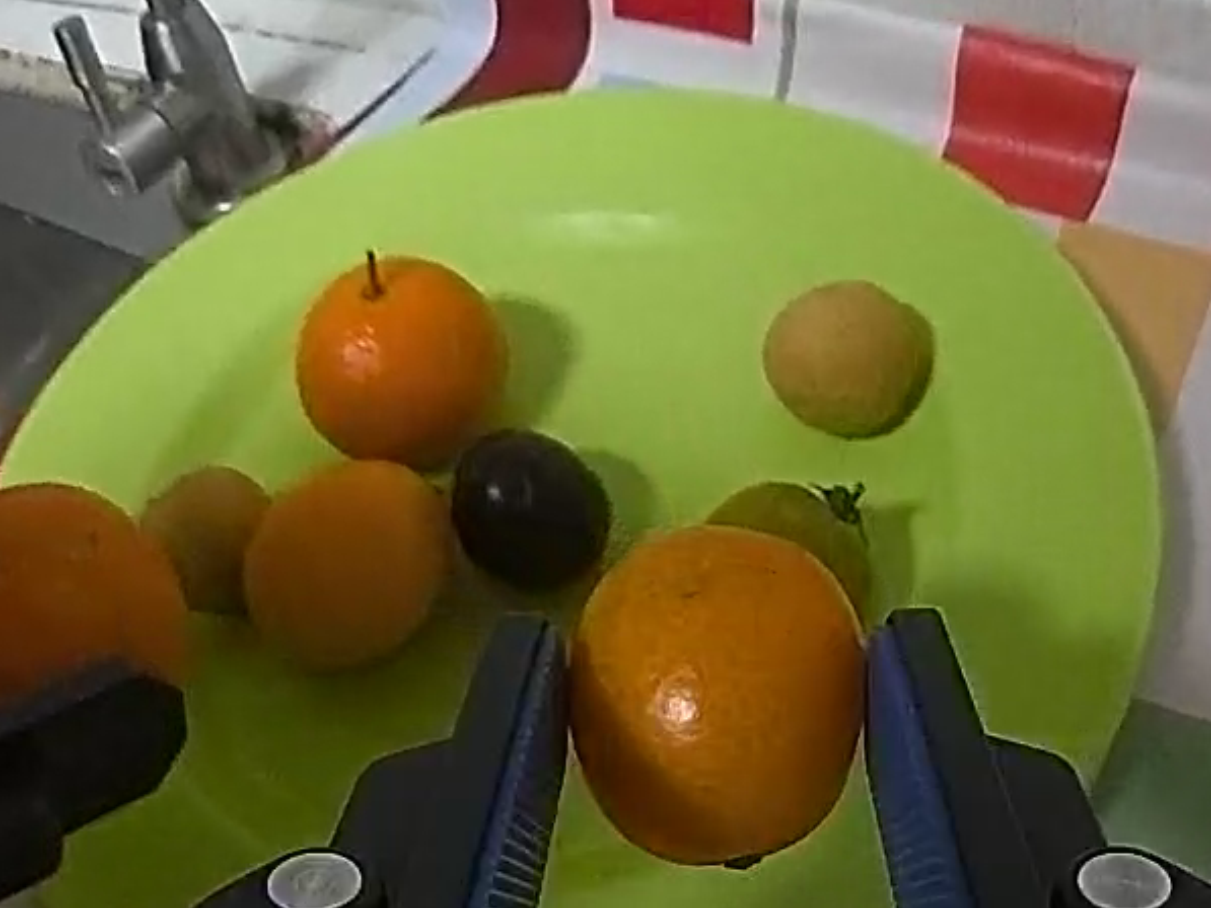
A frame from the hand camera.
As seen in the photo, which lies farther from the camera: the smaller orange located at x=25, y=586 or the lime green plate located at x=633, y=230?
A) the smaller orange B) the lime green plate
B) the lime green plate
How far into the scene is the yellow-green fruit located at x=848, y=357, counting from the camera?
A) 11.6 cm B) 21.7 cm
B) 21.7 cm
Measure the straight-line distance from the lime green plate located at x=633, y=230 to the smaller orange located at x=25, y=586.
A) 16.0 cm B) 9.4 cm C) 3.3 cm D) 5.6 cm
A) 16.0 cm
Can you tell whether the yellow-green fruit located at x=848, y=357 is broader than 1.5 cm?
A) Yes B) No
A) Yes
